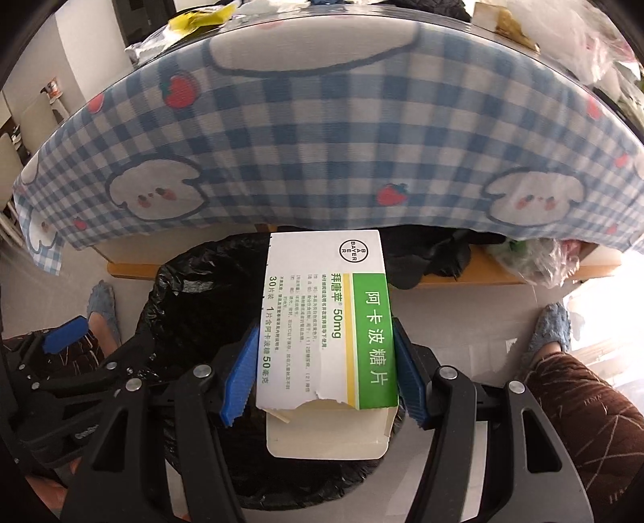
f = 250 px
1. What depth does the camera see the bin at pixel (201, 301) at?
Options: 6 in | 11 in
11 in
2. Which of the tabletop at pixel (315, 120) or pixel (174, 167) is the shorter distance from the camera?
Options: the tabletop at pixel (315, 120) | pixel (174, 167)
the tabletop at pixel (315, 120)
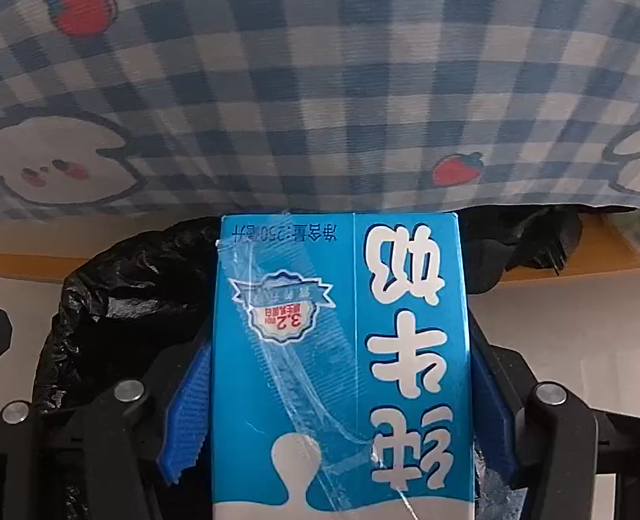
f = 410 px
3. What depth does the camera see the milk carton at pixel (342, 409) at, in inches? Round it.
4 in
4. Which of pixel (232, 376) or pixel (547, 463) is the shorter distance from the camera?
Options: pixel (547, 463) | pixel (232, 376)
pixel (547, 463)
